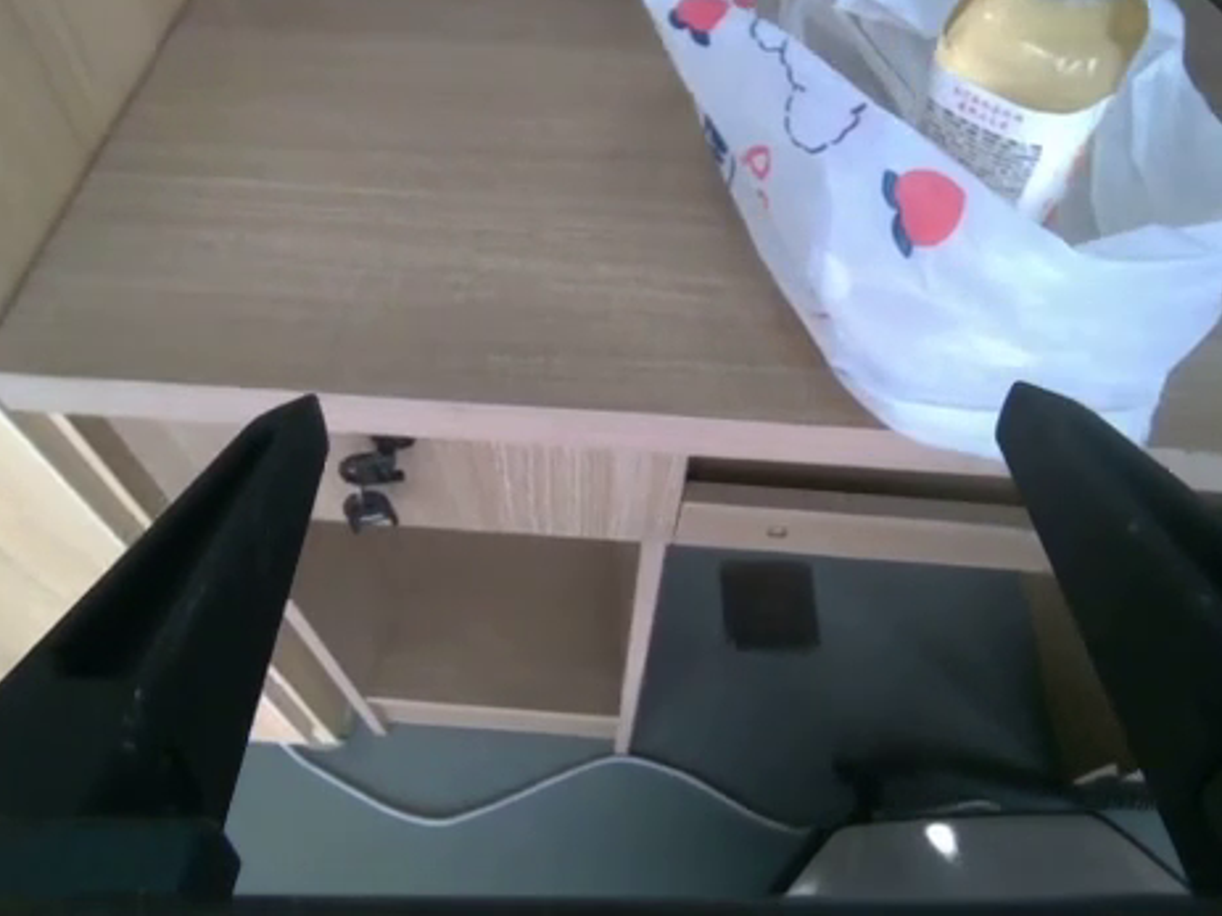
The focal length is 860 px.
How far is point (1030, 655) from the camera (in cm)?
103.9
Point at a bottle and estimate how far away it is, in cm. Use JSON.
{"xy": [1043, 32], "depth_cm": 27.7}
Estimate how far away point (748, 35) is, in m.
0.338
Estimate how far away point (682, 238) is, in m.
0.424
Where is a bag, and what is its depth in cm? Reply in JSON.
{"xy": [956, 299], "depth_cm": 29.9}
